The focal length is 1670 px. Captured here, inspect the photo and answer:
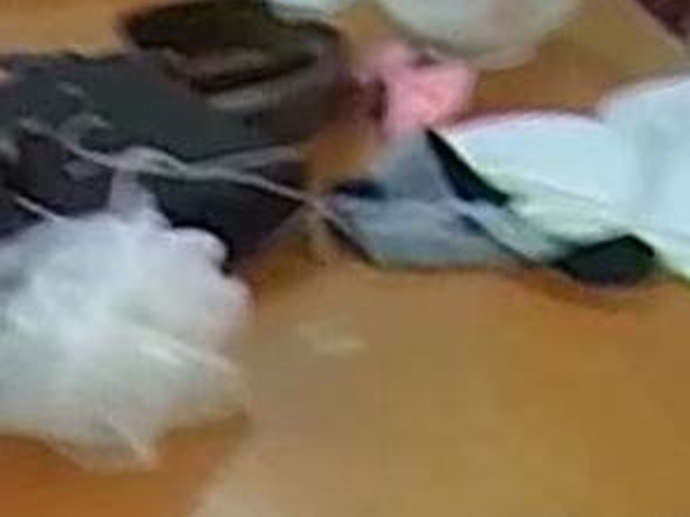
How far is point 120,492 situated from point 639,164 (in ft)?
0.989

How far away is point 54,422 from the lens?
524 millimetres

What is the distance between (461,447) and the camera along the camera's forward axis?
0.545 metres

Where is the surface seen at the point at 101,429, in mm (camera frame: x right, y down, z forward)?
(-77, 54, 524)

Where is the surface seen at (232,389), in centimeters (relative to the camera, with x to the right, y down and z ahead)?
(-3.6, 4.2, 54.0)

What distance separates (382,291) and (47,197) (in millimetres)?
128

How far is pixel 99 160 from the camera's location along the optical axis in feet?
2.088

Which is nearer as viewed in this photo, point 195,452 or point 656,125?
point 195,452

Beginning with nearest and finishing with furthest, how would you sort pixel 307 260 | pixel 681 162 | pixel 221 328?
pixel 221 328
pixel 307 260
pixel 681 162

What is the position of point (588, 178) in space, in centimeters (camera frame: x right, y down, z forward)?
(10.1, -3.3, 69.2)

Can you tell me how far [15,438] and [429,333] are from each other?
15.9 centimetres

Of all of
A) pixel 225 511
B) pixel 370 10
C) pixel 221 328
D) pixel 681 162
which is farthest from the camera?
pixel 370 10

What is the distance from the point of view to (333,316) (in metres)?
0.601

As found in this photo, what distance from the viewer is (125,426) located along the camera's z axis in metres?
0.525

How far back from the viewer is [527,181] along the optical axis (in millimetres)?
683

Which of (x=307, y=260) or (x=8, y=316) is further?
(x=307, y=260)

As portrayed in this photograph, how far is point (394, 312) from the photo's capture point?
614 millimetres

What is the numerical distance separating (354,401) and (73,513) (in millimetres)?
107

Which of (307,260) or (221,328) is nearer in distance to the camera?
(221,328)

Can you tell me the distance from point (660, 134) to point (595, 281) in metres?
0.141

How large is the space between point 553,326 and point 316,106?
0.182m

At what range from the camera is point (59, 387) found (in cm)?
52.4

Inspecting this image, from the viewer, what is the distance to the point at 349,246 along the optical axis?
2.132 ft
